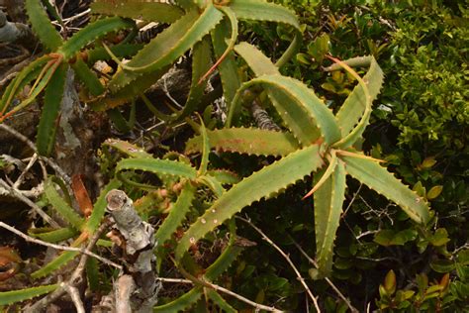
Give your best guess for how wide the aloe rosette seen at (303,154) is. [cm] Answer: 37.6 cm
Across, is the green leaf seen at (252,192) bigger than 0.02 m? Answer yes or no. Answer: yes
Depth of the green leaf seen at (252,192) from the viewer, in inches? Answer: 59.0 in
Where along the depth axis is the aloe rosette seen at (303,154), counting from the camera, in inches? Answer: 59.5 in
